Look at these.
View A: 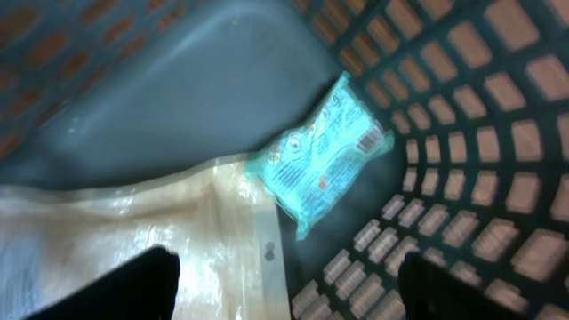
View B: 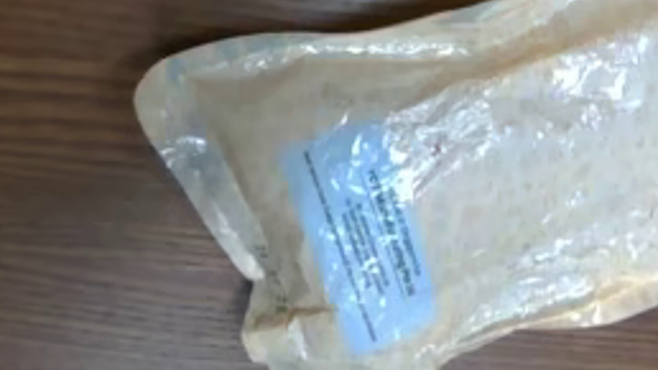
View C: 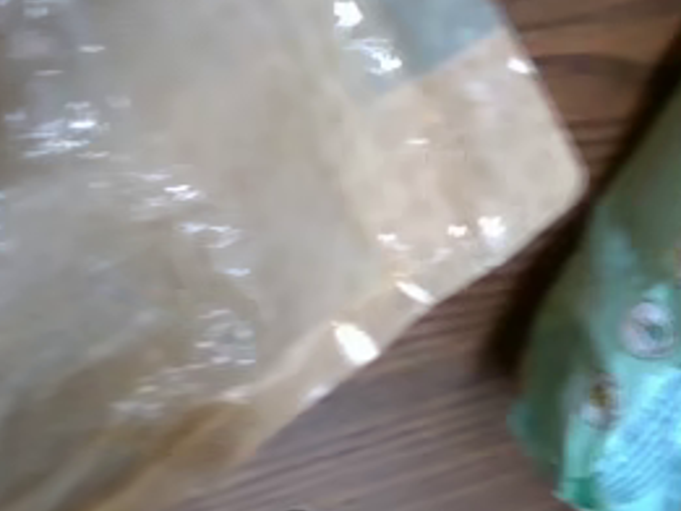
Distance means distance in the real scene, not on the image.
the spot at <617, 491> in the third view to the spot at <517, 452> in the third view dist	0.040 m
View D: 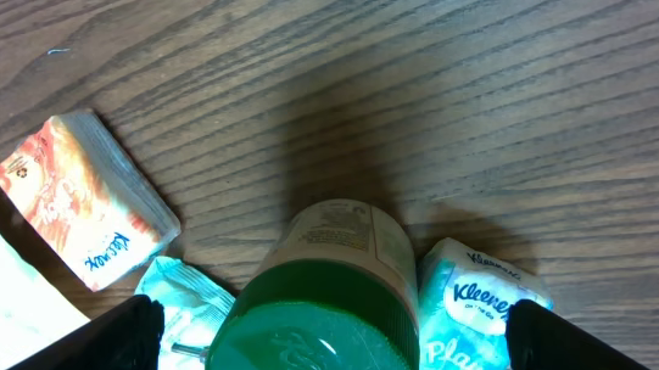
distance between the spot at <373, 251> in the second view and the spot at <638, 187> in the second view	0.094 m
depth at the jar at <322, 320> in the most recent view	0.106 m
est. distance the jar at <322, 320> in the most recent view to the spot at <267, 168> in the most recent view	0.100 m
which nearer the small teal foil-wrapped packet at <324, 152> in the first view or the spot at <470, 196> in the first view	The spot at <470, 196> in the first view
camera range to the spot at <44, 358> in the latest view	0.065 m
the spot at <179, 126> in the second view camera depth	0.254 m
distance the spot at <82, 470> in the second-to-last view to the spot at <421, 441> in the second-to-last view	0.083 m
